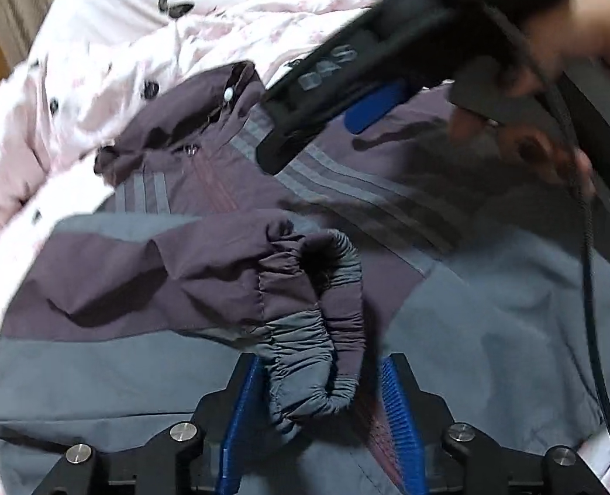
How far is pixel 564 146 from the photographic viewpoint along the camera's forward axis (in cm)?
11.8

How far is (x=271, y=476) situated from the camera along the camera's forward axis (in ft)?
0.382

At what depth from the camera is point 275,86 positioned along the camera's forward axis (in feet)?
0.438

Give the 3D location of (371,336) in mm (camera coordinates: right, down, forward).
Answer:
(26, 35, 135)

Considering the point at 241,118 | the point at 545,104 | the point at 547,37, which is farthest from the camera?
the point at 241,118

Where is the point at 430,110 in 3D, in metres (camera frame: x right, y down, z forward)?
(0.100, -0.112, 0.264)

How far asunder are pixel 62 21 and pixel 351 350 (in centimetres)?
114.0

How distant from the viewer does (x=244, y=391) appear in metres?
0.093

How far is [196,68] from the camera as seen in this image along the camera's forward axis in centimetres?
49.4

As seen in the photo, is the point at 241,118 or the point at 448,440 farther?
the point at 241,118

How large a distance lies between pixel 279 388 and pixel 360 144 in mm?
188

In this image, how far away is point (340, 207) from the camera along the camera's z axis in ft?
0.653

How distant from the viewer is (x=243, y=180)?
0.248 meters

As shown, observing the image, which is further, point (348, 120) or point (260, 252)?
point (348, 120)

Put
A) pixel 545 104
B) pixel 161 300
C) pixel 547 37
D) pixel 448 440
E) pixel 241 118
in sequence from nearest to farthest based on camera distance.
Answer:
pixel 448 440 < pixel 547 37 < pixel 545 104 < pixel 161 300 < pixel 241 118

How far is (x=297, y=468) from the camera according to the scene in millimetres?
118

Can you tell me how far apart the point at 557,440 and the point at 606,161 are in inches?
4.88

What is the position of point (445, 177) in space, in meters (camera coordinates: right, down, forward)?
(0.081, -0.042, 0.195)

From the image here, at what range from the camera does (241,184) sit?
0.244 m

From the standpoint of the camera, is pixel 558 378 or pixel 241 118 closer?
pixel 558 378

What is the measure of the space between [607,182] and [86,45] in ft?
2.769

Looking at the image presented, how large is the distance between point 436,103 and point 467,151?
0.090 meters

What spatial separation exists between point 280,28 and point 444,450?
0.580 metres
